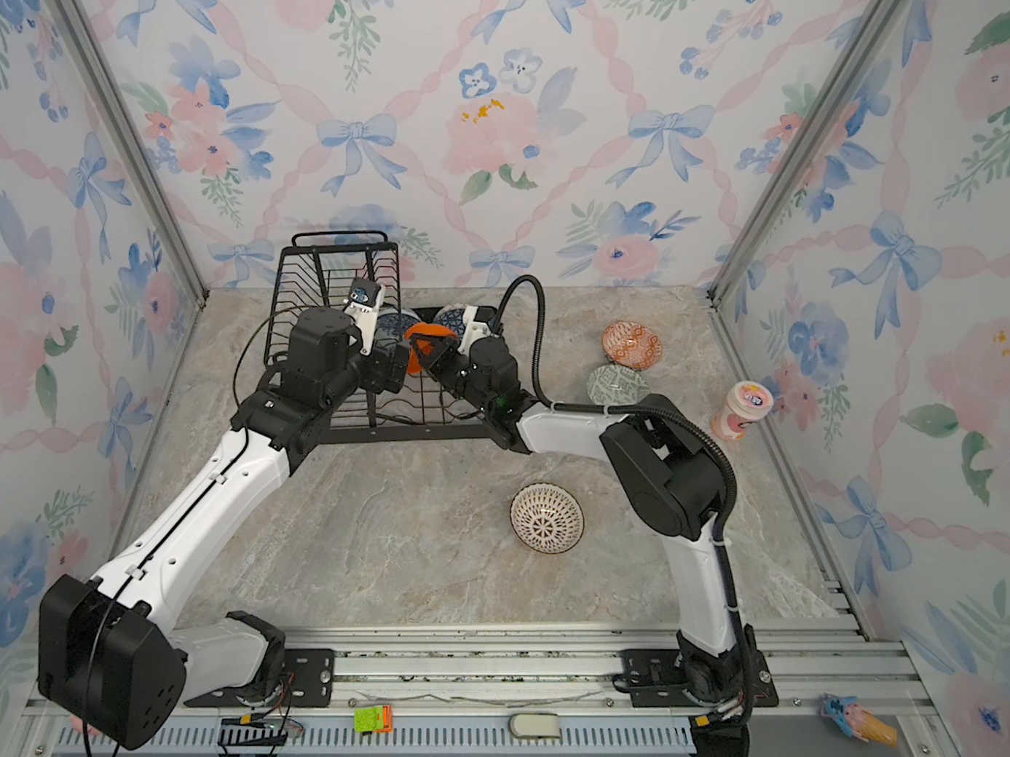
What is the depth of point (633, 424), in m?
0.607
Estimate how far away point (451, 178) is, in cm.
104.4
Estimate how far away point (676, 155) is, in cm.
100.2
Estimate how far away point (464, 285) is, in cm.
124.7
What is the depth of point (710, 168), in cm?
102.5
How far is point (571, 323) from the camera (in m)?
1.171
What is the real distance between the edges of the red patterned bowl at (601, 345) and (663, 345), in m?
0.115
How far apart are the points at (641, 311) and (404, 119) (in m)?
0.648
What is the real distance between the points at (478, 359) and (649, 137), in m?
0.555
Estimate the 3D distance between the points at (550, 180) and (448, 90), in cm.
26.5
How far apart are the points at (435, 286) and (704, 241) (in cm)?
58.1
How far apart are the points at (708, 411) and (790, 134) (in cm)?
51.7
